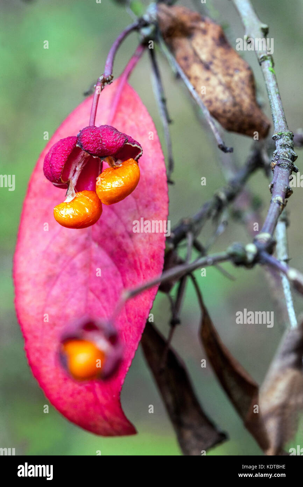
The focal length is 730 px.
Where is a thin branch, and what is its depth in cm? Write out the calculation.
Pixel: (162, 110)
Edges: (152, 49), (171, 182)
Span in pixels = √((171 − 152)² + (182 − 49)²) = 134 px
Actual span ≈ 2.7 cm
Depth = focal length × actual span ÷ span in pixels = 730 × 2.7 ÷ 134 = 14.7 cm
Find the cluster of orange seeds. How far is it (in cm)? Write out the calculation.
Pixel: (103, 193)
Edges: (60, 224), (138, 166)
Span in pixels = √((138 − 60)² + (224 − 166)²) = 97 px
Actual span ≈ 1.4 cm
Depth = focal length × actual span ÷ span in pixels = 730 × 1.4 ÷ 97 = 10.5 cm
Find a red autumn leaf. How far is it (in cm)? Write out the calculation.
Pixel: (79, 260)
Edges: (69, 418), (118, 80)
Span in pixels = √((118 − 69)² + (418 − 80)²) = 342 px
Actual span ≈ 5.6 cm
Depth = focal length × actual span ÷ span in pixels = 730 × 5.6 ÷ 342 = 12.0 cm
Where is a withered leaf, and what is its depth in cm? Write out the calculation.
Pixel: (234, 379)
Edges: (200, 300), (267, 448)
Span in pixels = √((267 − 200)² + (448 − 300)²) = 162 px
Actual span ≈ 3.0 cm
Depth = focal length × actual span ÷ span in pixels = 730 × 3.0 ÷ 162 = 13.5 cm
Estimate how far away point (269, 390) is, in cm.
14.3
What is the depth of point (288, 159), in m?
0.096
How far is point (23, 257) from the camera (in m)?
0.124
